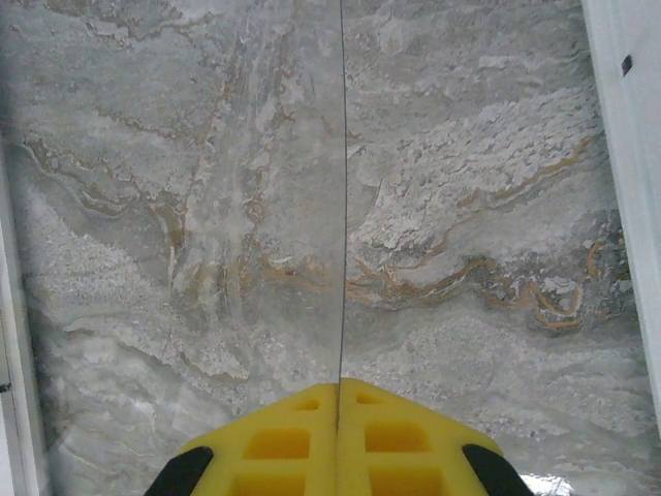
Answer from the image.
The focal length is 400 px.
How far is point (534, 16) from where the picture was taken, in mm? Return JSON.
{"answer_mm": 162}

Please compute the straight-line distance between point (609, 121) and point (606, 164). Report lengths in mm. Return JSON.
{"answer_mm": 17}

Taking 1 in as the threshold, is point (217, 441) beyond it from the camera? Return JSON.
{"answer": true}

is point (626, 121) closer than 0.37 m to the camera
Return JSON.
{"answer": true}

